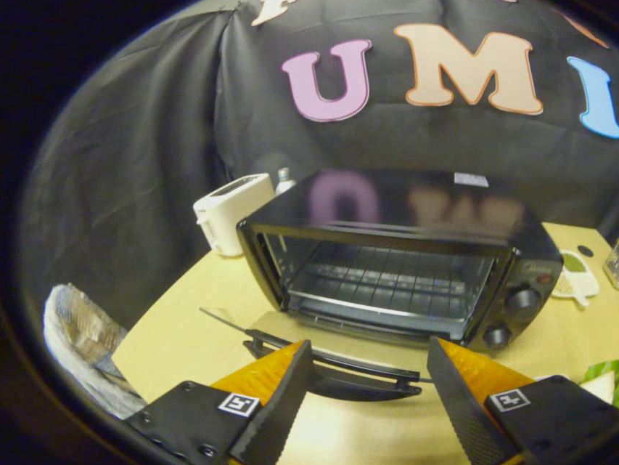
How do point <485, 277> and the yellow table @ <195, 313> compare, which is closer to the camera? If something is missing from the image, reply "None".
Point <485, 277>
